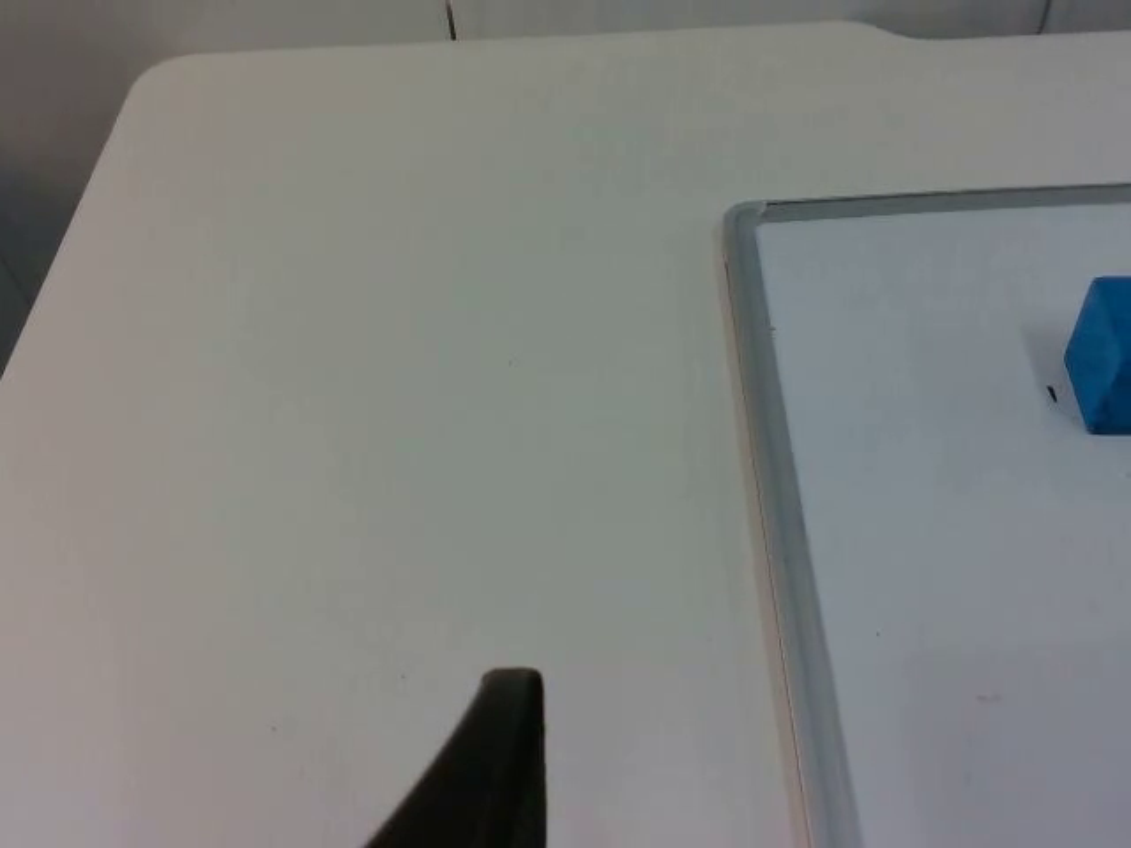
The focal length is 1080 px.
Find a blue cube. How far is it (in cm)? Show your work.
Position in the image: (1098, 357)
Endpoints: (1097, 280), (1097, 433)
Span in the image = 433 - 280 = 153 px
Physical span ≈ 6.6 cm
Depth = focal length · physical span / span in the image = 1080 · 6.6 / 153 = 46.6 cm
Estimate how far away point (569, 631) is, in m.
0.430
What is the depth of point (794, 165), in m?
0.622
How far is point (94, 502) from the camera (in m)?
0.482
